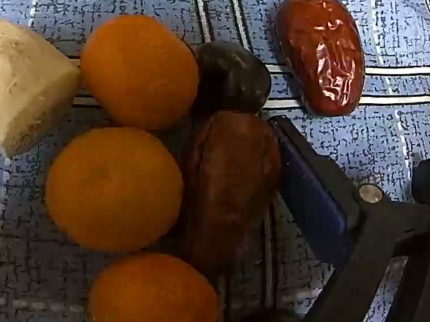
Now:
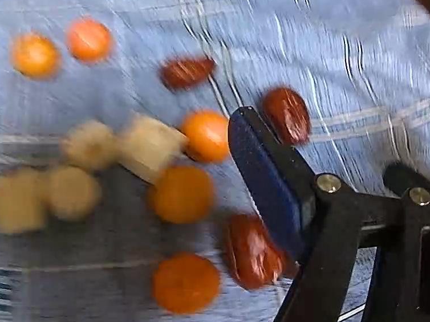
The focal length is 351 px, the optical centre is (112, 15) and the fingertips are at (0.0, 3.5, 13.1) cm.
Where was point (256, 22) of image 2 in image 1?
out of view
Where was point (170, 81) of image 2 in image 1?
out of view
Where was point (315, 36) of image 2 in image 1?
out of view
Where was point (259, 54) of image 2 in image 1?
out of view
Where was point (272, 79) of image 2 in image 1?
out of view
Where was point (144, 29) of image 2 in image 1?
out of view
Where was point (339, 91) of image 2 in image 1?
[413, 19]
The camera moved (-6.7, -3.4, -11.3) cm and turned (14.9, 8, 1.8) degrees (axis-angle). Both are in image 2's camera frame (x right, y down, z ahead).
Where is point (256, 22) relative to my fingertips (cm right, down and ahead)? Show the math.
Same point in image 1: out of view, so can't triangulate
Estimated depth ≈ 31.4 cm
Right of the camera ≈ 13.7 cm
Down from the camera ≈ 0.7 cm
Offset = (right, down, depth) − fingertips = (13.7, 0.7, 31.4) − (0.0, 3.5, 13.1) = (13.7, -2.8, 18.3) cm
Between the fingers? no
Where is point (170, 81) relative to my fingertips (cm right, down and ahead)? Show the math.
Same point in image 1: out of view, so can't triangulate
Estimated depth ≈ 25.3 cm
Right of the camera ≈ 4.3 cm
Down from the camera ≈ 4.9 cm
Offset = (right, down, depth) − fingertips = (4.3, 4.9, 25.3) − (0.0, 3.5, 13.1) = (4.3, 1.4, 12.2) cm
Between the fingers? no
